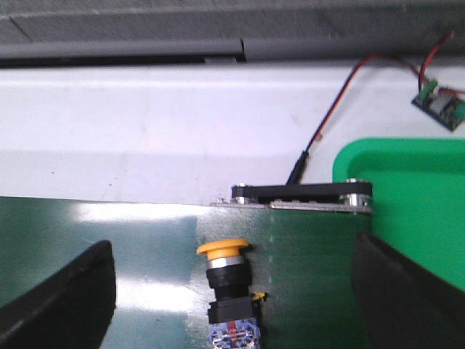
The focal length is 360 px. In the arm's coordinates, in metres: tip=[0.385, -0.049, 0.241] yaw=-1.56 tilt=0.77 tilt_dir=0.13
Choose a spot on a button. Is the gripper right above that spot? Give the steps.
Button: at (227, 287)
Spot straight below the gripper: (263, 295)
Gap right in the image ~ -0.025 m
Gap up in the image ~ 0.005 m
Image right, in the arm's axes = (cos(yaw), sin(yaw)) = (cos(-1.56), sin(-1.56)) = (0.011, -1.000)
Image up, in the arm's axes = (-sin(yaw), cos(yaw)) = (1.000, 0.011)
Move = gap right * image right + gap up * image up = -0.025 * (0.011, -1.000) + 0.005 * (1.000, 0.011) = (0.005, 0.025) m
Goal = tip + move = (0.385, -0.049) + (0.005, 0.025) = (0.390, -0.024) m
Distance to move = sqrt(0.005**2 + 0.025**2) = 0.025 m
Lined up (within 0.02 m)? 0.025 >= 0.02, so no
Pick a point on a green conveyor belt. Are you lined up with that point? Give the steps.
Green conveyor belt: at (146, 291)
Spot straight below the gripper: (263, 295)
Gap right in the image ~ -0.090 m
Gap up in the image ~ 0.005 m
Image right, in the arm's axes = (cos(yaw), sin(yaw)) = (cos(-1.56), sin(-1.56)) = (0.011, -1.000)
Image up, in the arm's axes = (-sin(yaw), cos(yaw)) = (1.000, 0.011)
Move = gap right * image right + gap up * image up = -0.090 * (0.011, -1.000) + 0.005 * (1.000, 0.011) = (0.004, 0.090) m
Goal = tip + move = (0.385, -0.049) + (0.004, 0.090) = (0.389, 0.041) m
Distance to move = sqrt(0.004**2 + 0.090**2) = 0.090 m
Lined up (within 0.02 m)? 0.090 >= 0.02, so no
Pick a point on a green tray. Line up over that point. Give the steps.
Green tray: at (414, 197)
Spot straight below the gripper: (263, 295)
Gap right in the image ~ 0.142 m
Gap up in the image ~ 0.088 m
Image right, in the arm's axes = (cos(yaw), sin(yaw)) = (cos(-1.56), sin(-1.56)) = (0.011, -1.000)
Image up, in the arm's axes = (-sin(yaw), cos(yaw)) = (1.000, 0.011)
Move = gap right * image right + gap up * image up = 0.142 * (0.011, -1.000) + 0.088 * (1.000, 0.011) = (0.090, -0.141) m
Goal = tip + move = (0.385, -0.049) + (0.090, -0.141) = (0.475, -0.190) m
Distance to move = sqrt(0.090**2 + (-0.141)**2) = 0.167 m
Already lined up (within 0.02 m)? 0.167 >= 0.02, so no
